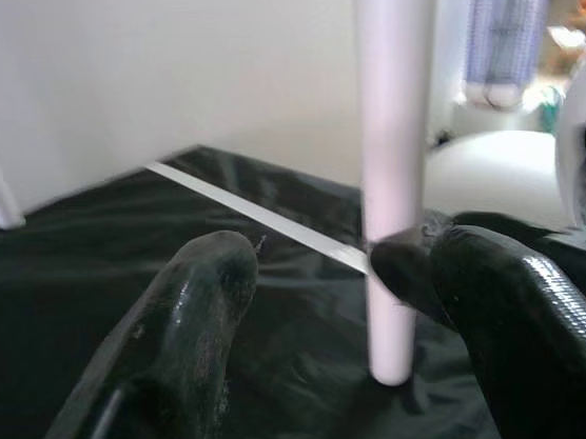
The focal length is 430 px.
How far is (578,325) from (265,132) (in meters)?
0.745

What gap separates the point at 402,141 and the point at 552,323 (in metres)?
0.138

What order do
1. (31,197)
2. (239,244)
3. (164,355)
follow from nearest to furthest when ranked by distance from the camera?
(164,355)
(239,244)
(31,197)

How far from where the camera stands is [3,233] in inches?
20.95

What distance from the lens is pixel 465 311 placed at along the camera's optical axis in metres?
0.082

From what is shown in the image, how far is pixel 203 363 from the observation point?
0.067 m

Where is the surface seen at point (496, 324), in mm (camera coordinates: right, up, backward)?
(35, -18, -71)

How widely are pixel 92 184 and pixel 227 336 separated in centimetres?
56.4

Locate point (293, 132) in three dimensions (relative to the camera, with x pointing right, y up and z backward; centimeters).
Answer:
(0.2, 16.5, -82.0)

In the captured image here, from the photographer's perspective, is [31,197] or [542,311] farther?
[31,197]

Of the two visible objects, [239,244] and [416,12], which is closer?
[239,244]

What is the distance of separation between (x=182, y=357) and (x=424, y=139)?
160 millimetres

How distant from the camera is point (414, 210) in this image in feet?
0.673

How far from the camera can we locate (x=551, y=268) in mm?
68

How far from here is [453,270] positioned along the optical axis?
88 mm

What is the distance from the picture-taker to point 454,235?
0.302ft

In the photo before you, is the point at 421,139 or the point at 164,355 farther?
the point at 421,139

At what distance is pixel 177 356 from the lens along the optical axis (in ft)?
0.198

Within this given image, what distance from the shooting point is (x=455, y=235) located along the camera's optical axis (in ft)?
0.301

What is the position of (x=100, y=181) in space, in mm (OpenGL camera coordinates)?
(-258, 51, -589)

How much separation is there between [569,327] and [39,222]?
2.028ft

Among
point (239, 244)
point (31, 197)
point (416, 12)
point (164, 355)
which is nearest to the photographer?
point (164, 355)

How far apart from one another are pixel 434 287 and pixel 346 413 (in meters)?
0.202
